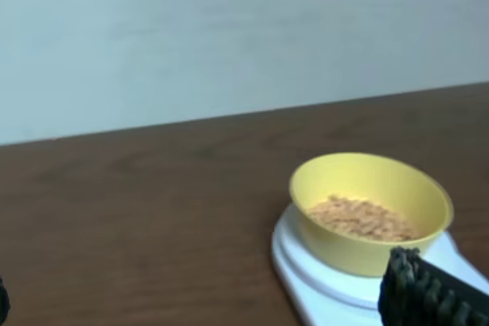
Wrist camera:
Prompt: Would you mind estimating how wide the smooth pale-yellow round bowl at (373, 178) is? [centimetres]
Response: 11.2

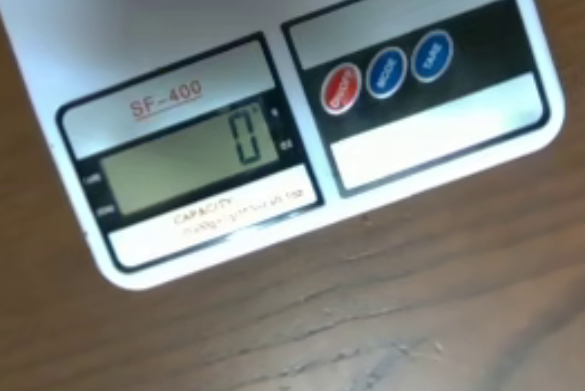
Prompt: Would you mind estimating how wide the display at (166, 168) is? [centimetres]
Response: 1.8

